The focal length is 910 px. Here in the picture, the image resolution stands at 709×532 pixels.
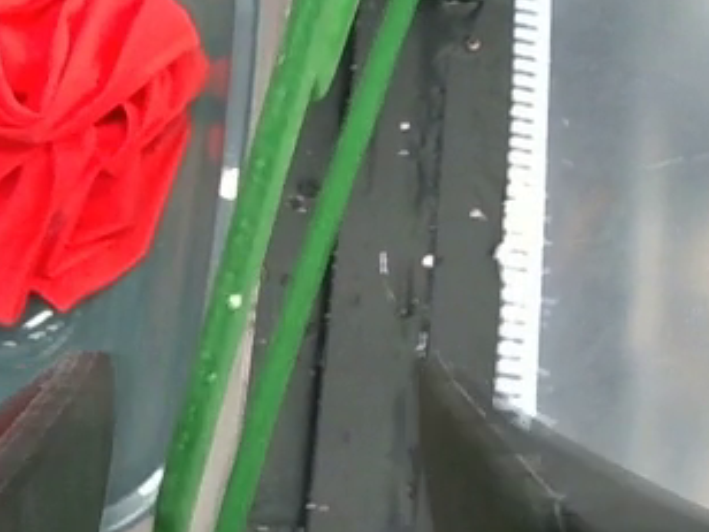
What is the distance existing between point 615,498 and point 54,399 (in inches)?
2.72

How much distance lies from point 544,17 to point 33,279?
0.37 meters

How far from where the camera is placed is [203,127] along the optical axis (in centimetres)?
52.4

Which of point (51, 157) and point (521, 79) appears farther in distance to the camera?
point (521, 79)

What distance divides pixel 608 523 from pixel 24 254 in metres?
0.39

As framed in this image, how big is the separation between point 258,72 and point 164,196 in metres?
0.11

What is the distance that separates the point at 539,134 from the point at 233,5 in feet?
0.70

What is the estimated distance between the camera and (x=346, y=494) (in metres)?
0.50

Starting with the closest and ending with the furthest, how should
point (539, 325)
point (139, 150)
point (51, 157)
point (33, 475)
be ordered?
point (33, 475) → point (51, 157) → point (139, 150) → point (539, 325)

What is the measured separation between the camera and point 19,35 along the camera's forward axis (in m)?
0.41

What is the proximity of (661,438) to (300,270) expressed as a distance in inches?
9.37

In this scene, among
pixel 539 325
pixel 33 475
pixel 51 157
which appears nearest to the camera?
pixel 33 475

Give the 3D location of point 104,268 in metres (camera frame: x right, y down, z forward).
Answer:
(-0.138, 0.001, 0.489)

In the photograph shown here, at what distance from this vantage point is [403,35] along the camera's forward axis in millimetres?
574

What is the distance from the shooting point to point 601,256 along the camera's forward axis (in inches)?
22.61

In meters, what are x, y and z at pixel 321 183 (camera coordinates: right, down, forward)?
(-0.021, -0.051, 0.556)

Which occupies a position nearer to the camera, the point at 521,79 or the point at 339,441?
the point at 339,441

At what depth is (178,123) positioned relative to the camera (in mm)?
510

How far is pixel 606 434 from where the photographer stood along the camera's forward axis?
0.55 metres

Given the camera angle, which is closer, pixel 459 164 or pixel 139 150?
pixel 139 150

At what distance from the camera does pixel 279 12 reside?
573 millimetres

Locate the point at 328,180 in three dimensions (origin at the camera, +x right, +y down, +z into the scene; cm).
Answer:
(-1.7, -5.2, 54.8)

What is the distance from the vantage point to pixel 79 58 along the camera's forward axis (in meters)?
0.41
